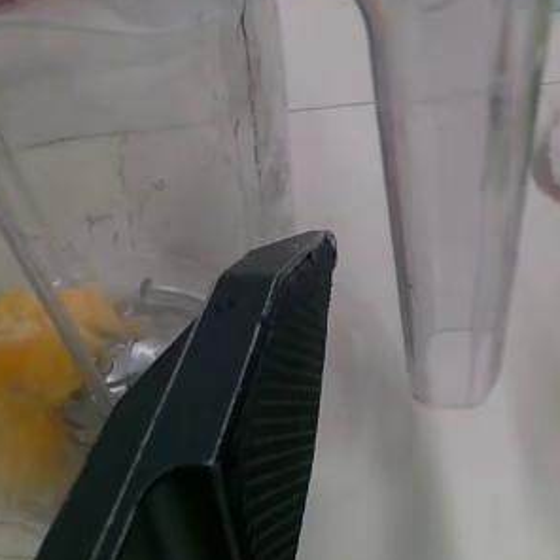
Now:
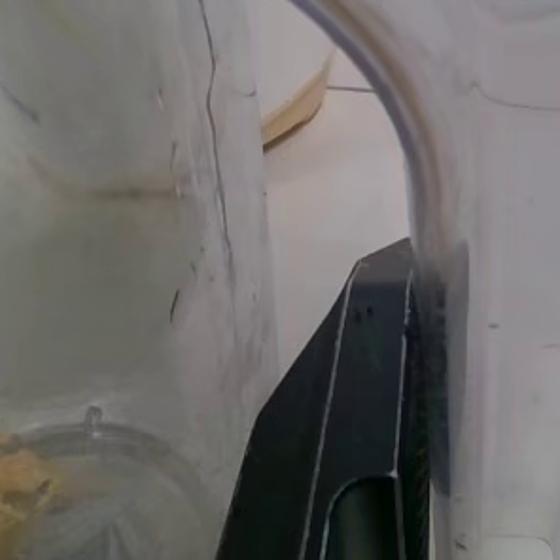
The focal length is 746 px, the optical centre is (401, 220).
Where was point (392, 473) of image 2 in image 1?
on the gripper
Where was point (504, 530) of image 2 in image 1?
moved
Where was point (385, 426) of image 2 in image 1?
on the gripper
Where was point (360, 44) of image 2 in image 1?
moved
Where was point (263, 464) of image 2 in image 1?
on the gripper
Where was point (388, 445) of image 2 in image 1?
on the gripper
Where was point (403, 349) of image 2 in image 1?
on the gripper
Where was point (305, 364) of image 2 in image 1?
on the gripper
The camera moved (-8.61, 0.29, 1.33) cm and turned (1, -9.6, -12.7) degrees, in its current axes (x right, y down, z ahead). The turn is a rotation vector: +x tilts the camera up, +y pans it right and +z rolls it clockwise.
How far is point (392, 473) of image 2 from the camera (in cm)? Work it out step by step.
In image 1: it moves with the camera, so can't triangulate
Depth ≈ 5.9 cm
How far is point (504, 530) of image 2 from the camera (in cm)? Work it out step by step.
In image 1: it moved, so can't triangulate
Depth ≈ 8.4 cm
